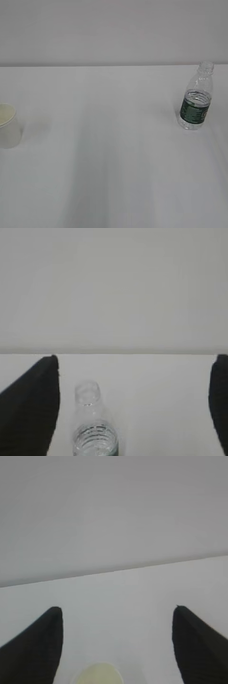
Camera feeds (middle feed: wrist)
Horizontal alignment with the bottle at (92, 433) requires moving which way, left or right? Tell me briefly.
=> For the bottle at (92, 433), it's left.
by how far is the bottle at (92, 433) above or below the gripper axis in the wrist cam image
Tell me briefly.
=> Looks like 23.4 cm down.
